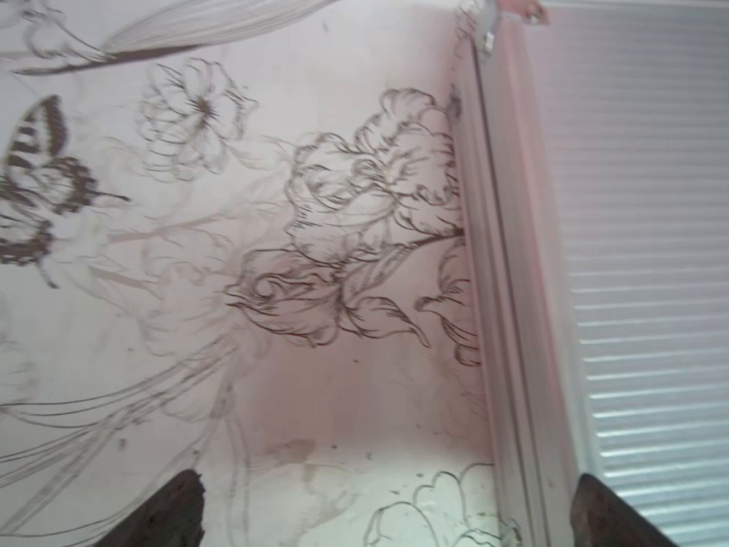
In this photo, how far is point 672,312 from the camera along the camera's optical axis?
0.113 m

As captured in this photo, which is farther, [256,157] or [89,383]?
[256,157]

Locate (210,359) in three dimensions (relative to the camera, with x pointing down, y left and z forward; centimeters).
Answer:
(3.5, 6.5, 16.3)

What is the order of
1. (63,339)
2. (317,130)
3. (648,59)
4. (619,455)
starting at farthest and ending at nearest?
(317,130), (63,339), (648,59), (619,455)

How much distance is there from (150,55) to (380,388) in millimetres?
196

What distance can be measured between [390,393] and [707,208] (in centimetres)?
13.7

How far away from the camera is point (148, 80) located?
0.198 meters

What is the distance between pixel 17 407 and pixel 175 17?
0.621ft

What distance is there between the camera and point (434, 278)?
0.176 m

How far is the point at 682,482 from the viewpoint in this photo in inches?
3.93

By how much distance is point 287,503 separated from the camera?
0.488 ft

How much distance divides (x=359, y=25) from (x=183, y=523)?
227mm

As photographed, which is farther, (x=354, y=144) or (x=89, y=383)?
(x=354, y=144)

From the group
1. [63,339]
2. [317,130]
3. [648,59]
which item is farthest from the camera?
[317,130]

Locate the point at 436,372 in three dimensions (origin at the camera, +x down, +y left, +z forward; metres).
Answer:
(0.042, -0.033, 0.164)

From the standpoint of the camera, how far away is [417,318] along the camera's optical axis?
0.170m

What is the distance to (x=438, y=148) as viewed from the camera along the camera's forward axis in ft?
0.638

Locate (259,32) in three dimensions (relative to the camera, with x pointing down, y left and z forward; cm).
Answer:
(-12.2, 5.6, 20.9)

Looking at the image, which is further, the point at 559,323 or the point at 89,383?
the point at 89,383

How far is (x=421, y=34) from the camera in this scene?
21.4 cm

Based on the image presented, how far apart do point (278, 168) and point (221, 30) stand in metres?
0.083

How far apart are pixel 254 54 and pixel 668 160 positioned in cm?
19.8

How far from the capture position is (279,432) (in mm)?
156
